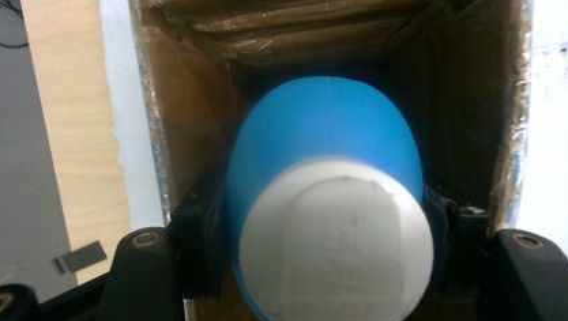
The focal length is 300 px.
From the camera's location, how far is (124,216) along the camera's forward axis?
295 mm

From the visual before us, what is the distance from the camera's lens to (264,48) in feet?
0.469

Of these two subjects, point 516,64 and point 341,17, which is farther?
point 341,17

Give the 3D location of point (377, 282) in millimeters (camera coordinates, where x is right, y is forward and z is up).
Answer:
(19, 60, -25)

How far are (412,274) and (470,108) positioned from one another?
63 mm

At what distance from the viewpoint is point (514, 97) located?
0.250ft

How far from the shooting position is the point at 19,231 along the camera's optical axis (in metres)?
1.057

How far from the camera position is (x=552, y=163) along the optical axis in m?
0.234

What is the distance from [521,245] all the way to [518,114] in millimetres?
34

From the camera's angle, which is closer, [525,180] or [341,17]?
[341,17]

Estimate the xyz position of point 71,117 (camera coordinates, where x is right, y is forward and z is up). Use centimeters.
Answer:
(-20.7, 28.8, 4.2)

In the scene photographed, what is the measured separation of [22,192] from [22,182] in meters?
0.034

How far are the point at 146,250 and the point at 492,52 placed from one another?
104 millimetres

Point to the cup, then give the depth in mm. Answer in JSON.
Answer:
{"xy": [324, 203], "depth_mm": 60}

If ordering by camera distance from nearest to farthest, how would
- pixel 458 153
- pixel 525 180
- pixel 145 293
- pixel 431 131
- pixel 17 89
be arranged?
pixel 145 293, pixel 458 153, pixel 431 131, pixel 525 180, pixel 17 89

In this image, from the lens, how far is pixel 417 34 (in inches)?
5.48

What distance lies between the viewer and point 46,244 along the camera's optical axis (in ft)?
3.457

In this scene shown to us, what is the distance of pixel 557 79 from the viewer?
0.742 feet
